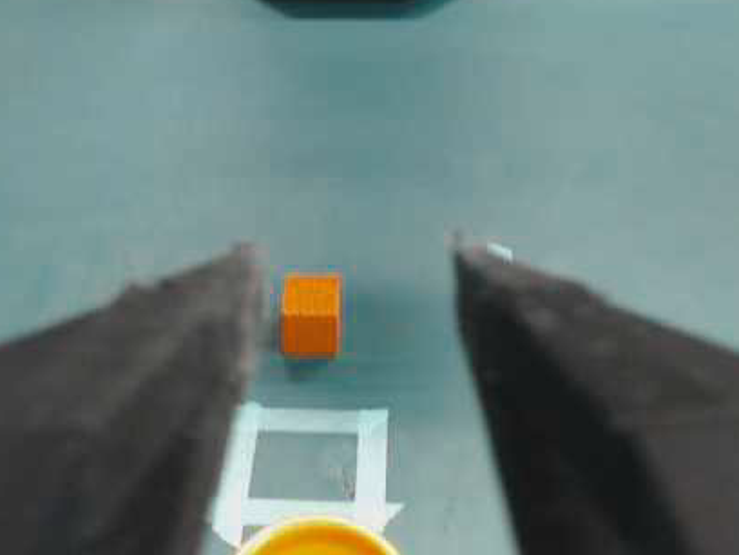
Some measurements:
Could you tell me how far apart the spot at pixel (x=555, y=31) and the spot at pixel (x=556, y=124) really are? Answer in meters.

Around 0.112 meters, point to point.

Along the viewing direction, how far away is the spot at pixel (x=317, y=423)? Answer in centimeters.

Maybe 47.1 centimeters.

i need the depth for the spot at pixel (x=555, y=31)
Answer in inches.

About 28.9 inches.

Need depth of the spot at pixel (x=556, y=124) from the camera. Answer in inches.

Close to 25.5 inches.

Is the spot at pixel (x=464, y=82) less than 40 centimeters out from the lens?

No.

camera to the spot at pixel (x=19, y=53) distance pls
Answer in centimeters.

The camera is 69.5 centimeters from the spot at pixel (x=19, y=53).

